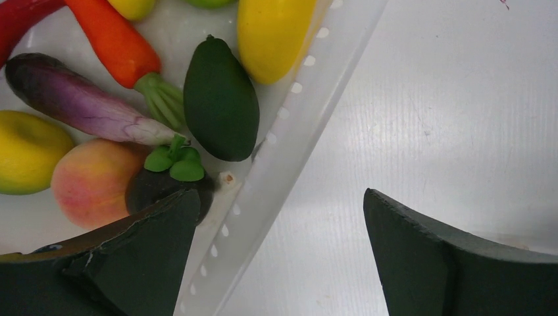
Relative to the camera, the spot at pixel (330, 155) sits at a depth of 274 millimetres.
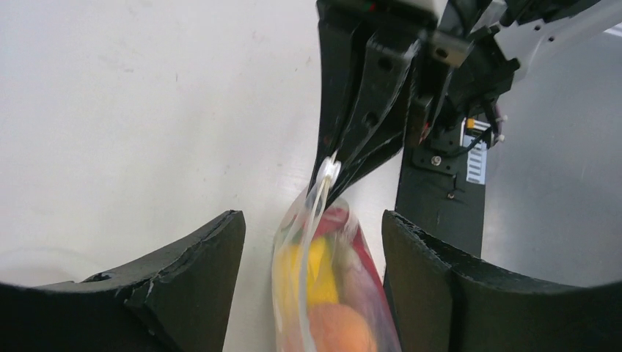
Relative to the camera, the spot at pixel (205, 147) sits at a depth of 436 millimetres.
